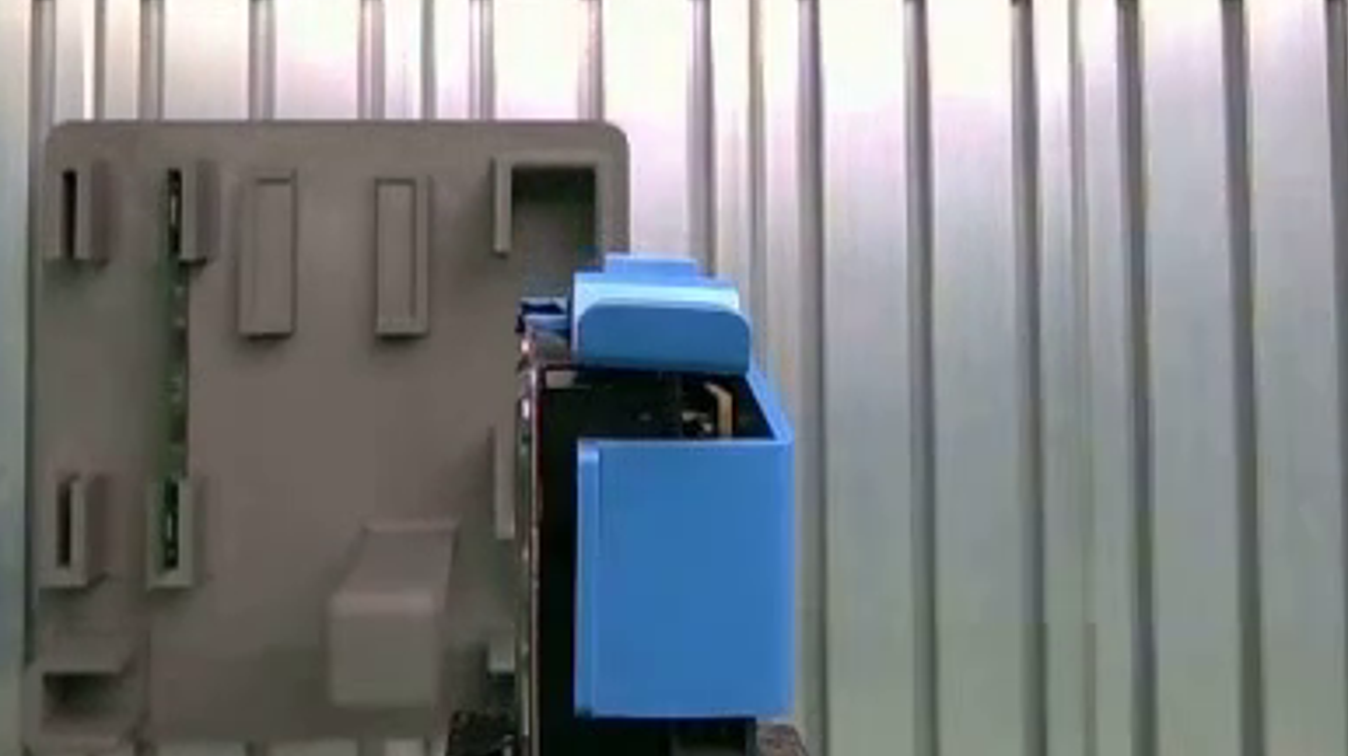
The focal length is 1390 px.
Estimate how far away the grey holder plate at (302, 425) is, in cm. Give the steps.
Real span ≈ 21.6 cm
Edge pixels: (327, 124), (327, 740)
Span in the image = 740 − 124 = 616 px
Depth = focal length × real span ÷ span in the image = 1390 × 21.6 ÷ 616 = 48.7 cm
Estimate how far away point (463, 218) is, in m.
0.49
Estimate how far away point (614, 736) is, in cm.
12.7
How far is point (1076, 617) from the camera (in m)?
0.50
